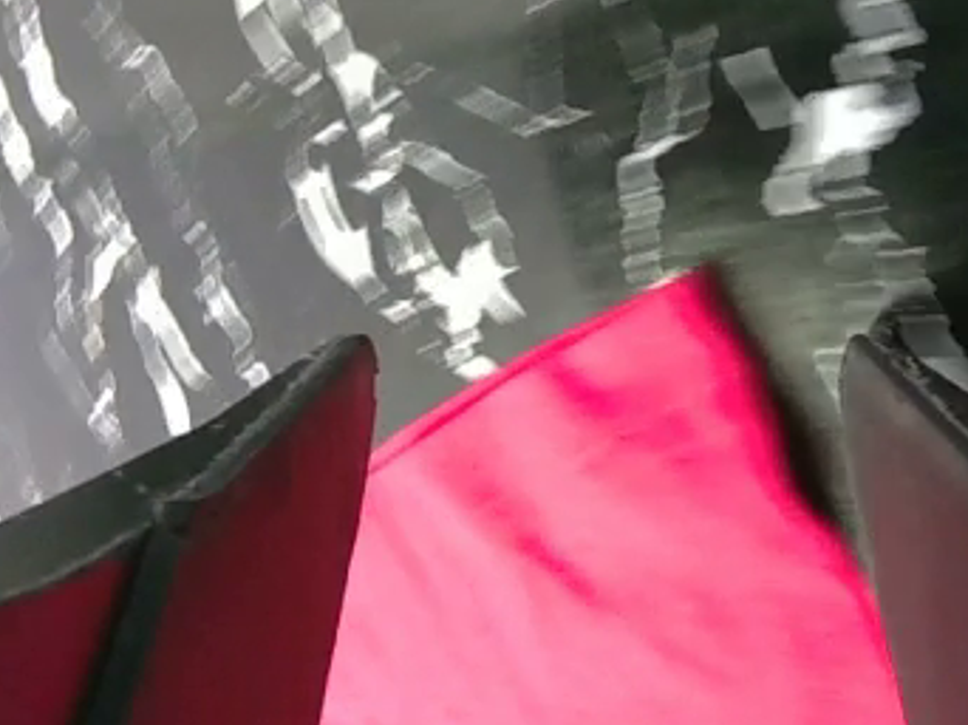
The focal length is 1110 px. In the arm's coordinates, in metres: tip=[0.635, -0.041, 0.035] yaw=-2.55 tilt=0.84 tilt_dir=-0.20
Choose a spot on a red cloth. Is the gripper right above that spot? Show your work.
Red cloth: at (612, 664)
Going straight down, the gripper lands at: (694, 306)
Offset right in the picture ≈ -0.020 m
Offset up in the picture ≈ -0.078 m
Picture right, in the arm's axes = (cos(yaw), sin(yaw)) = (cos(-2.55), sin(-2.55)) = (-0.830, -0.558)
Picture up, in the arm's axes = (-sin(yaw), cos(yaw)) = (0.558, -0.830)
Move = offset right * picture right + offset up * picture up = -0.020 * (-0.830, -0.558) + (-0.078) * (0.558, -0.830) = (-0.027, 0.076) m
Target = tip + move = (0.635, -0.041) + (-0.027, 0.076) = (0.608, 0.035) m
Distance to move = sqrt((-0.027)^2 + 0.076^2) = 0.081 m
Lined up (within 0.02 m)? 0.081 >= 0.02, so no
